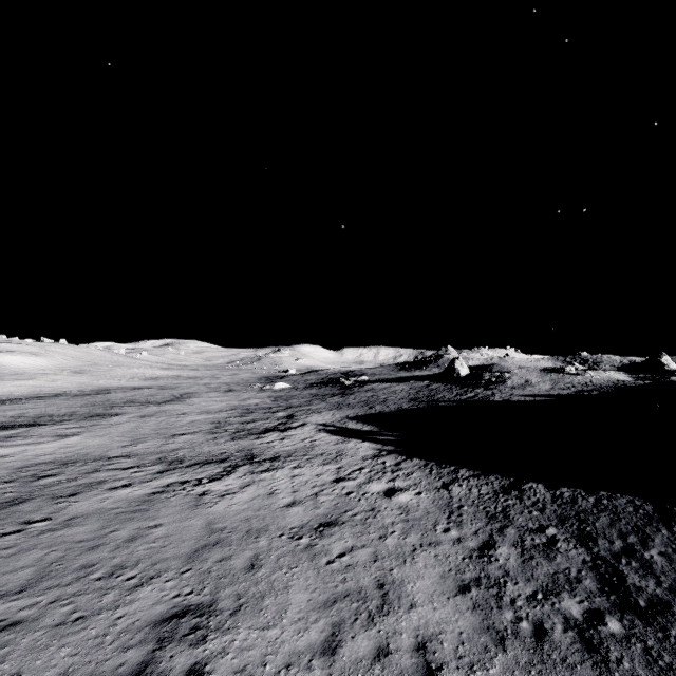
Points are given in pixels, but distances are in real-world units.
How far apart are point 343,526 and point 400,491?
15.1ft

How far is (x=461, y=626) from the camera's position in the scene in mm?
8578

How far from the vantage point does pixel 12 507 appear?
46.8ft

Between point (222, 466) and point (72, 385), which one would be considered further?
point (72, 385)

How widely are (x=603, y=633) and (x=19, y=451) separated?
30442 mm

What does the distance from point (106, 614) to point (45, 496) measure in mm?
9948

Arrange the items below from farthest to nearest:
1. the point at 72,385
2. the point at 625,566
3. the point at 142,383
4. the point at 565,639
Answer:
the point at 142,383
the point at 72,385
the point at 625,566
the point at 565,639

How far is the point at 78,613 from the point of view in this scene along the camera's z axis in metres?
8.67

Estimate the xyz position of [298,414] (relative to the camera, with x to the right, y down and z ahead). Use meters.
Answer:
(-4.56, 8.81, 38.91)

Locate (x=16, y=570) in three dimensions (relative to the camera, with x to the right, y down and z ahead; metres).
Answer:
(-9.72, 7.04, 10.22)

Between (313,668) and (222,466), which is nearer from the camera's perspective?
(313,668)

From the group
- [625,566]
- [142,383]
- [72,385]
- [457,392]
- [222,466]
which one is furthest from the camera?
[142,383]

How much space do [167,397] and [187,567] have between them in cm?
4505

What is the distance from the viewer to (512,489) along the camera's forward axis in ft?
55.0

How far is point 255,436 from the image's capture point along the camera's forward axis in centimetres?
2814

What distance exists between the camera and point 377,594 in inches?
382

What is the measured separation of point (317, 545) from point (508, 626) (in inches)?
244

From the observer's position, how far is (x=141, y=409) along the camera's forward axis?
1559 inches

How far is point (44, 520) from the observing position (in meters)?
13.3

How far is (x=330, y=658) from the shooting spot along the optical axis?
7.61 metres

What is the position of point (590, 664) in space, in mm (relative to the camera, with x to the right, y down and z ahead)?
(5651, 7303, 7551)

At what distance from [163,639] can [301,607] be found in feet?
11.0
